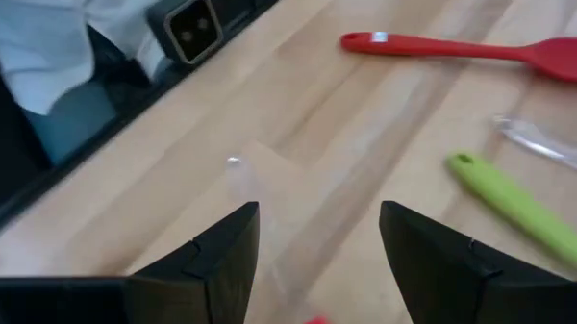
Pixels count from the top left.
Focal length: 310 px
> How far away does the spot at (463,192) sit from the point where this was shot?
18.9 cm.
> As seen in the photo, which lies farther from the camera: the spot at (536,101) or the spot at (305,234)?
The spot at (536,101).
> distance camera the spot at (398,185)
19.7 cm.
